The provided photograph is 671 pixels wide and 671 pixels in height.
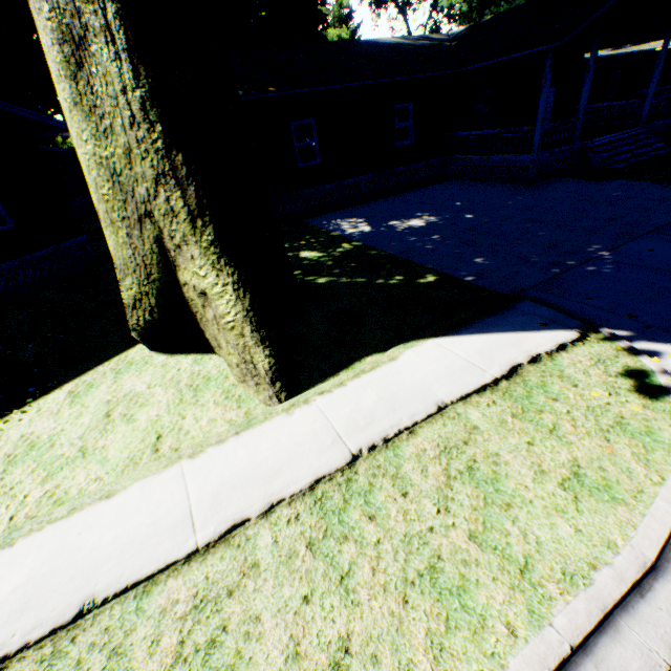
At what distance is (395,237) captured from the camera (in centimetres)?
1053

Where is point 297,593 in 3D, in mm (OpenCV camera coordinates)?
(-312, 2106, 2734)

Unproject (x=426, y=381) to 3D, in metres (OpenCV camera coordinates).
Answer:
(1.26, 0.63, 4.65)

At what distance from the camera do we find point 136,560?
10.4 ft

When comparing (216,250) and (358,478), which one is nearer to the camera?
(358,478)

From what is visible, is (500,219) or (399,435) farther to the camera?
(500,219)

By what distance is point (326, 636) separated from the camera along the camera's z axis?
248cm

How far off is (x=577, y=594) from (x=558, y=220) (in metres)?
10.0

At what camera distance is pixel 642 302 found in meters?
5.55

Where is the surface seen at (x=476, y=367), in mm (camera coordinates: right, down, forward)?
(1990, 451, 4734)

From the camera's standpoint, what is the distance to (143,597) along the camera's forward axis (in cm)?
288

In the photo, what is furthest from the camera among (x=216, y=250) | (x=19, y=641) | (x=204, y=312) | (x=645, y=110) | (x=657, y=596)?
(x=645, y=110)

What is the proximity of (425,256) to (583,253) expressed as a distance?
11.5 feet

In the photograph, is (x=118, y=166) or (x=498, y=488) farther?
(x=118, y=166)

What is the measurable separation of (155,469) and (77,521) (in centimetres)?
84

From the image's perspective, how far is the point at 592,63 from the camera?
496 inches

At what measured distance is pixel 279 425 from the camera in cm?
435

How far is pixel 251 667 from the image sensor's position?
7.86 ft

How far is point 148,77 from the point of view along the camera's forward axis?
169 inches

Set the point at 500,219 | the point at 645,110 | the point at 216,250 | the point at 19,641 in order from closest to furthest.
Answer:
the point at 19,641
the point at 216,250
the point at 500,219
the point at 645,110

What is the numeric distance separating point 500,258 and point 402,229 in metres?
4.00

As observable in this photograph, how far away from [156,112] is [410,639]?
246 inches

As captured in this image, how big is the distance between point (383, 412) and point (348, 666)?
2406 mm
